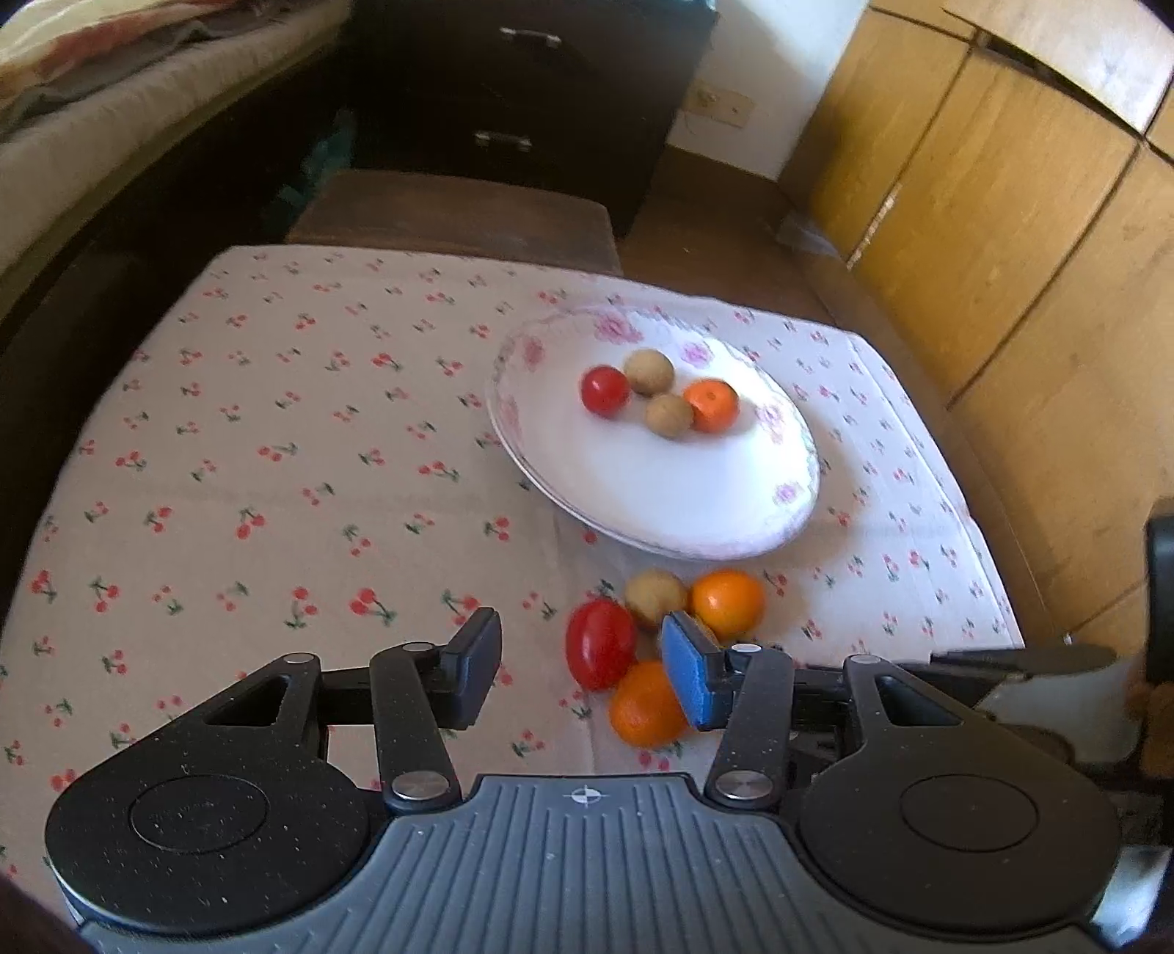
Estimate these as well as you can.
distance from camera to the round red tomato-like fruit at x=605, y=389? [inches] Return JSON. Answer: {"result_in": 11.5}
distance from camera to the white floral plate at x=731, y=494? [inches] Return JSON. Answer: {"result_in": 11.6}
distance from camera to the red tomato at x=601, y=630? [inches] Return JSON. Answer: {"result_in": 8.2}
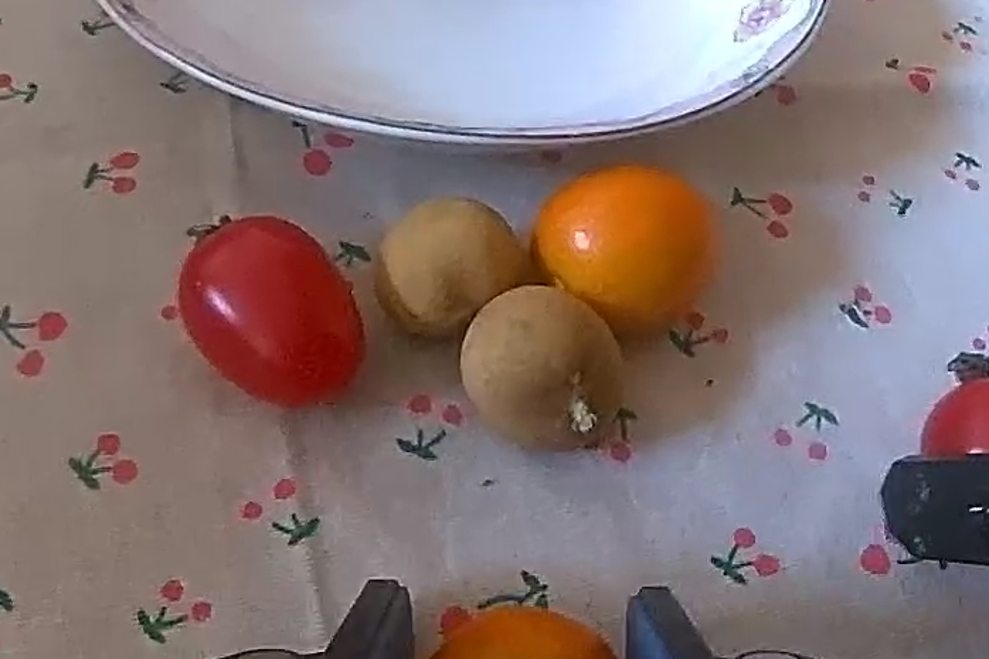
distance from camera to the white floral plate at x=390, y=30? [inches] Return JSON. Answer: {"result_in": 9.6}
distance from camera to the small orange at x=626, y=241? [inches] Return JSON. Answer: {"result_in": 7.6}
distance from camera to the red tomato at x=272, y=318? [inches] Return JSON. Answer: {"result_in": 6.9}
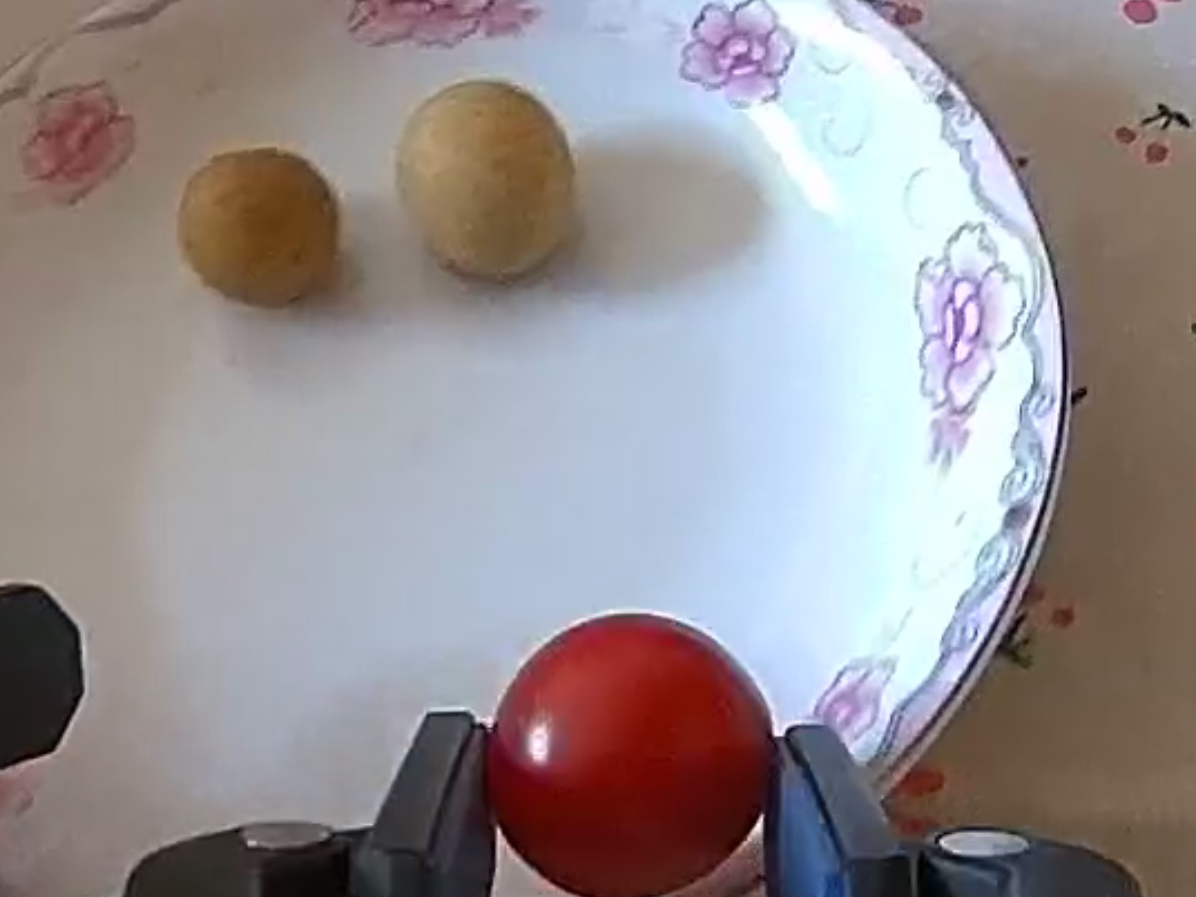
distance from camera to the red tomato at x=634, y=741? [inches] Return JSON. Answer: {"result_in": 5.3}
